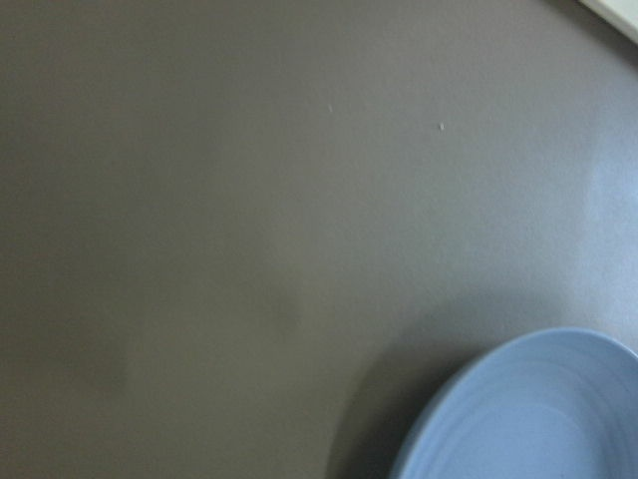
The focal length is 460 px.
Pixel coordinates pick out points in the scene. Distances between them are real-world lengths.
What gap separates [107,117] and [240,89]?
6.1 centimetres

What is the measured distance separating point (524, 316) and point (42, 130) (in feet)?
0.892

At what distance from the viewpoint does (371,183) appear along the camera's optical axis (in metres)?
0.246

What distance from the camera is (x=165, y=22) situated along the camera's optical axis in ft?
0.681

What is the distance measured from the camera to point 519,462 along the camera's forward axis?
27.0cm

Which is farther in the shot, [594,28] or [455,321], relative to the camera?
[594,28]

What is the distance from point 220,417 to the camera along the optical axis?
0.211 meters

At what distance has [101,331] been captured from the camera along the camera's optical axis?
0.193m

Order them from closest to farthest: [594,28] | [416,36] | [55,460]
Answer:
[55,460] < [416,36] < [594,28]

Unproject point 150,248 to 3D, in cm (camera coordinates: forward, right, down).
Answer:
(20.2, -7.4, 0.3)

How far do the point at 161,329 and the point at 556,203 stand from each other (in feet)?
0.817

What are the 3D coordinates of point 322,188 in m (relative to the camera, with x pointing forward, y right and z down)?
(0.234, 0.002, -0.027)

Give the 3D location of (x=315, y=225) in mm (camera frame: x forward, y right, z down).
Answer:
(231, -2, -8)

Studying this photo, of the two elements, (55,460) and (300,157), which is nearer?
(55,460)

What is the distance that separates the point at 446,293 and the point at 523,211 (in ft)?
0.254

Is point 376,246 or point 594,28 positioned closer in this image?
point 376,246

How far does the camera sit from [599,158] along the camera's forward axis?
0.315 metres

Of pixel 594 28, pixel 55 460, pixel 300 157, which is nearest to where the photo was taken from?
pixel 55 460

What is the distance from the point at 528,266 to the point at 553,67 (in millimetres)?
133

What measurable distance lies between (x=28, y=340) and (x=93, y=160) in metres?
0.077

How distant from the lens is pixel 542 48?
0.297 meters

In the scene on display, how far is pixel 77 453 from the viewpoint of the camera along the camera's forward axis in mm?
188

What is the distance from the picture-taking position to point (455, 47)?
0.271 metres
